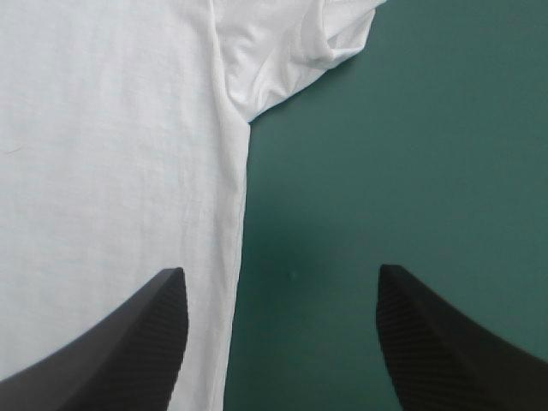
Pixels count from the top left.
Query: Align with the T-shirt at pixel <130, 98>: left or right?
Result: left
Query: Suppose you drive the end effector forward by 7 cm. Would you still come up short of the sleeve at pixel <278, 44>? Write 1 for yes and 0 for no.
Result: 1
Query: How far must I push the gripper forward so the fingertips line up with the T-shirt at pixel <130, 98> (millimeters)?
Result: 136
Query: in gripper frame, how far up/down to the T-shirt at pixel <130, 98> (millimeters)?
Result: 35 up
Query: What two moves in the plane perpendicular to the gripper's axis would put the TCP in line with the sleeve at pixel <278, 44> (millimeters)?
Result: 1 right and 63 up
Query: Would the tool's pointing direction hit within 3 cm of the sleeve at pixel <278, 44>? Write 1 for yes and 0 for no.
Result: 0
